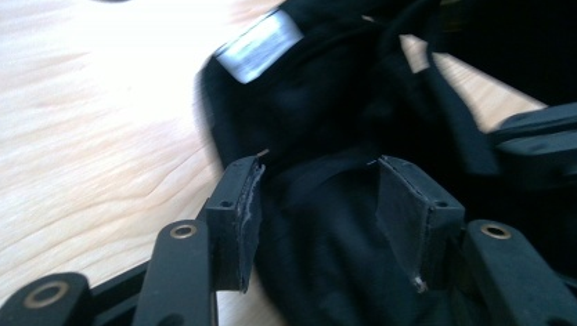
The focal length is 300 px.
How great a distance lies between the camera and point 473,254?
0.198 feet

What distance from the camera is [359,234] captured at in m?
0.15

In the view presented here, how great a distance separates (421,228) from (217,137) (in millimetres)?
86

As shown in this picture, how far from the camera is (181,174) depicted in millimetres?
185

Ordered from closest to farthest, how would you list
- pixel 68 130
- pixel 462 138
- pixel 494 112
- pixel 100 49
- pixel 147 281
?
pixel 147 281
pixel 462 138
pixel 68 130
pixel 100 49
pixel 494 112

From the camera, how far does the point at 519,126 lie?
11.9cm

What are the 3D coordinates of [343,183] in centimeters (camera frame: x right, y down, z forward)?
(3.1, 1.1, 17.1)

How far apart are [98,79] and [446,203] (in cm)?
25.4

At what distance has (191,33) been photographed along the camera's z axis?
294 mm

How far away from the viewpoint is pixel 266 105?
0.480ft

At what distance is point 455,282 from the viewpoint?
70 millimetres

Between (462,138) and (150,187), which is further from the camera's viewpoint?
(150,187)

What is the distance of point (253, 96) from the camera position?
0.470 feet

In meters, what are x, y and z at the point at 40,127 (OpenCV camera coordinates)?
(-0.160, -0.023, 0.192)

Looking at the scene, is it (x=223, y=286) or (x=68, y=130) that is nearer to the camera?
(x=223, y=286)

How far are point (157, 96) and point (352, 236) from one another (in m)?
0.18

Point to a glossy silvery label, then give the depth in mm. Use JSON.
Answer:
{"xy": [262, 44], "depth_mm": 137}

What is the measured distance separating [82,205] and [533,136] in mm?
215
